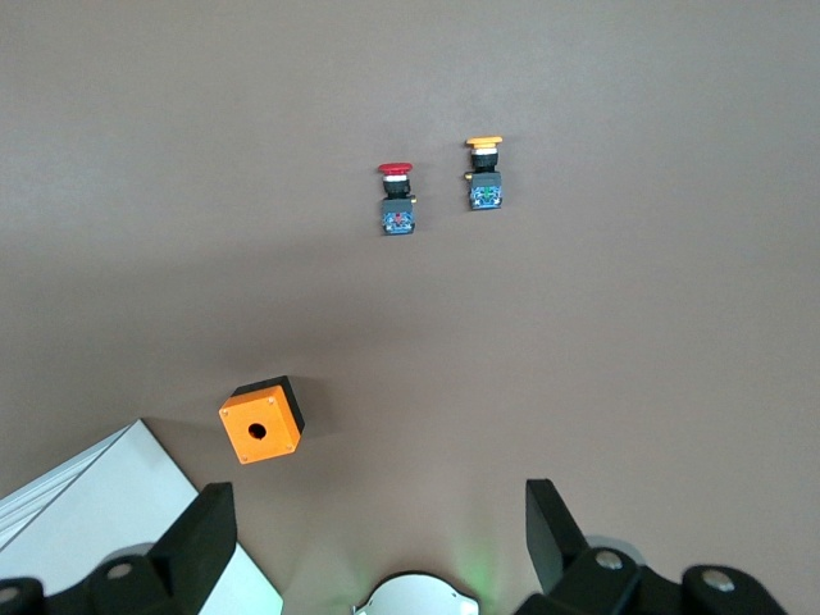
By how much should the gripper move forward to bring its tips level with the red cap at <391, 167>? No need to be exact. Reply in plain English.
Ignoring sideways offset, the red cap at <391, 167> is ahead of the fingertips along the tool axis by 16 in.
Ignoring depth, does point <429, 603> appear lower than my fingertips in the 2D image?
Yes.
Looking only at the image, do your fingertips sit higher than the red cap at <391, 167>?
No.
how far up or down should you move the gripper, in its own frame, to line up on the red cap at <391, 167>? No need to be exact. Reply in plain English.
The up/down offset of the red cap at <391, 167> from the tool axis, in the gripper frame, is 7 in up.
